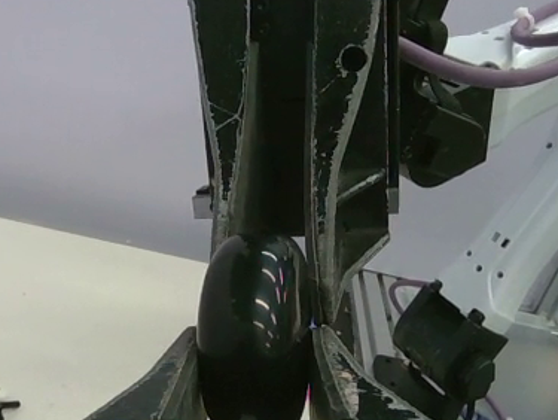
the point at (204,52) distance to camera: 18.6 cm
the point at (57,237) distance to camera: 73.7 cm
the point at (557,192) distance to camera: 47.0 cm
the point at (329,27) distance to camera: 18.0 cm
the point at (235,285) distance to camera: 11.6 cm
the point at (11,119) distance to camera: 77.2 cm
